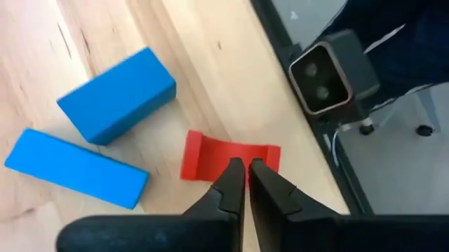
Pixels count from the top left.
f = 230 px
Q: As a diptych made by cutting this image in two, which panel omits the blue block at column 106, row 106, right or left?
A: Right.
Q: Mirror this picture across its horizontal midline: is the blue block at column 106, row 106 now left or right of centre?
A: Left.
